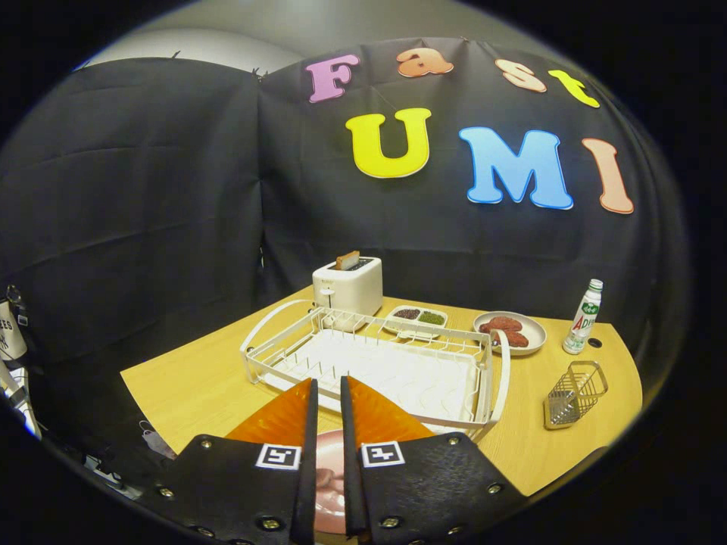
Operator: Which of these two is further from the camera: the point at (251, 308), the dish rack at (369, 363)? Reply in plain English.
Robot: Between the dish rack at (369, 363) and the point at (251, 308), the one that lies farther from the camera is the point at (251, 308).
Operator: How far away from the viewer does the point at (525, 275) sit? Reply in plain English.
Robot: The scene depth at the point at (525, 275) is 67.5 cm.
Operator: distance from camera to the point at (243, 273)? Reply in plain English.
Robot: The estimated depth of the point at (243, 273) from the camera is 104.2 cm.
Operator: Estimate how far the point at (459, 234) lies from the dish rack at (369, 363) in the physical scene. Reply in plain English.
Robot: The real-world distance between the dish rack at (369, 363) and the point at (459, 234) is approximately 54.3 cm.
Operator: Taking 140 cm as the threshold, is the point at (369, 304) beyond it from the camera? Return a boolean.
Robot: False
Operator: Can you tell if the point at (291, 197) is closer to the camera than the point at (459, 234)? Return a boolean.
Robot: False
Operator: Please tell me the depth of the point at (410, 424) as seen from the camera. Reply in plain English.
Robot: The point at (410, 424) sits 8.8 cm from the camera.
